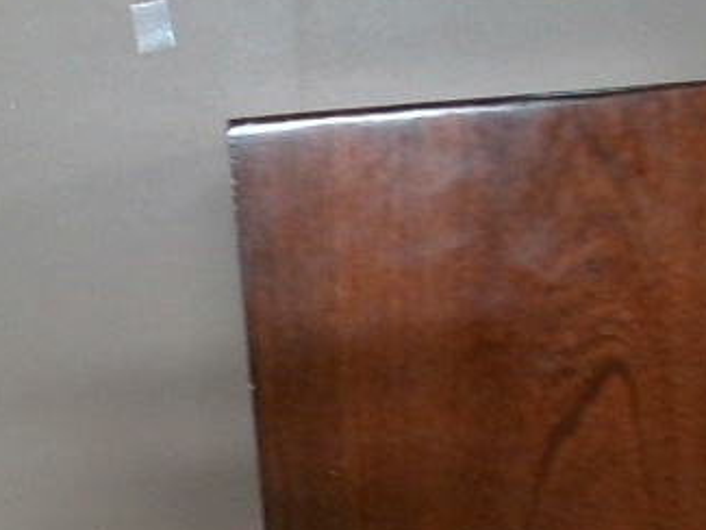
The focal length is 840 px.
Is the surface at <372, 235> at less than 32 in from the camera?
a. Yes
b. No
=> a.
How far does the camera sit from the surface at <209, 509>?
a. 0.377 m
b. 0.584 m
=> b.
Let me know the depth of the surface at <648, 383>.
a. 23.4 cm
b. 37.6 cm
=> b.
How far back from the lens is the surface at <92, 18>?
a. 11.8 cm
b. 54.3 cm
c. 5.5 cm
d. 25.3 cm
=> b.
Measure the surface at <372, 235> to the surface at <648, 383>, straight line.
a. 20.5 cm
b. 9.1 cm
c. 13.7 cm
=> c.
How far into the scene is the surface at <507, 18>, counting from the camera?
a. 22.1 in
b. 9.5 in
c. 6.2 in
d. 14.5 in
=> a.
